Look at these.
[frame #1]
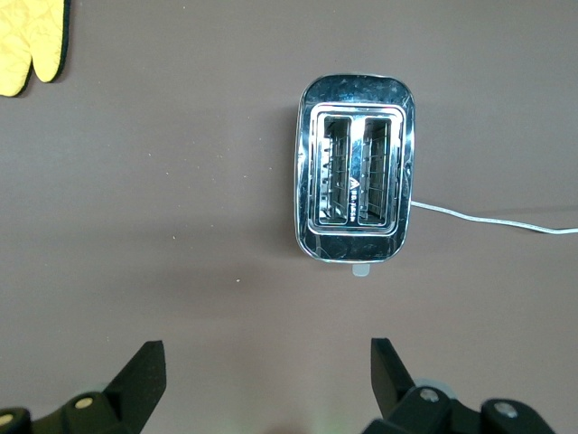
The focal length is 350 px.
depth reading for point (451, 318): 66.7 centimeters.
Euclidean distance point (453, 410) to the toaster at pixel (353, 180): 38.4 centimeters.
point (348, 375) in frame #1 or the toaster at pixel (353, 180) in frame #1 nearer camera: The toaster at pixel (353, 180) in frame #1.
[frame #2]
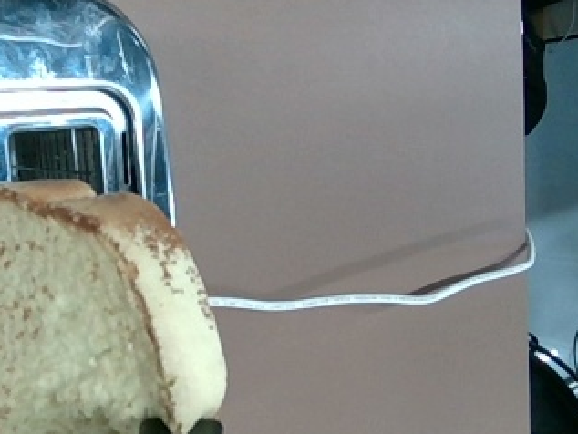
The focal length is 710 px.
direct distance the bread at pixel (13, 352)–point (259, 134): 36.6 centimeters.
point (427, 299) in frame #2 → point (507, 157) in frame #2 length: 16.6 centimeters.
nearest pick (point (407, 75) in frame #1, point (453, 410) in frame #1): Point (453, 410) in frame #1.
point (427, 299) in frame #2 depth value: 64.1 centimeters.
